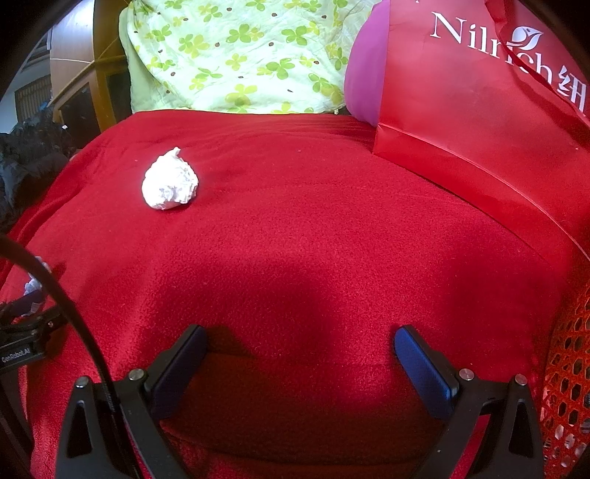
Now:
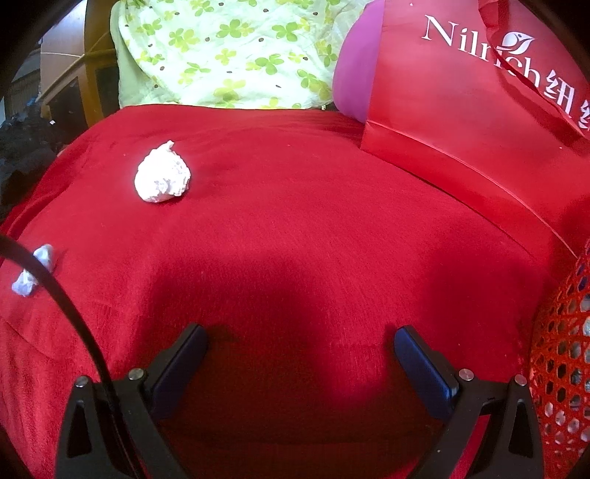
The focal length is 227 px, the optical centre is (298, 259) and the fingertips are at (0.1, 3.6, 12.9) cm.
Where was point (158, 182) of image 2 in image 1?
[163, 190]
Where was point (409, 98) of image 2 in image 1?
[418, 98]
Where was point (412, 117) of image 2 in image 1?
[422, 118]
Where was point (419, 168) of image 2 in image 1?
[430, 171]
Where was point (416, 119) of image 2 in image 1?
[426, 120]
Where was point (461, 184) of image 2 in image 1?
[473, 187]
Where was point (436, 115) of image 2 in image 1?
[447, 116]
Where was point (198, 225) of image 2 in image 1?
[202, 230]
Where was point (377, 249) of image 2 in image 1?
[385, 256]
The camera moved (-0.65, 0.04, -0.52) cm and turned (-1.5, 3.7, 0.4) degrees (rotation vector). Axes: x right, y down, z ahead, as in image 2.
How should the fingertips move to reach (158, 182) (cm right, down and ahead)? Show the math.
Same point in image 1: (163, 190)
Lens distortion: too large to triangulate
Depth by eye ≈ 16.1 cm
Right of the camera ≈ -12.2 cm
Down from the camera ≈ -6.7 cm
From the fingertips = (right, down, depth) − fingertips = (-12.2, -6.7, 16.1) − (0.1, 3.6, 12.9) = (-12.3, -10.3, 3.2) cm
Between the fingers? no
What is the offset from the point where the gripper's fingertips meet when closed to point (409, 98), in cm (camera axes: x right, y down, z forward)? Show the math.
Same point in image 1: (418, 98)
Lens distortion: too large to triangulate
Depth by eye ≈ 16.5 cm
Right of the camera ≈ 11.2 cm
Down from the camera ≈ -16.3 cm
From the fingertips = (right, down, depth) − fingertips = (11.2, -16.3, 16.5) − (0.1, 3.6, 12.9) = (11.1, -19.9, 3.6) cm
Between the fingers? no
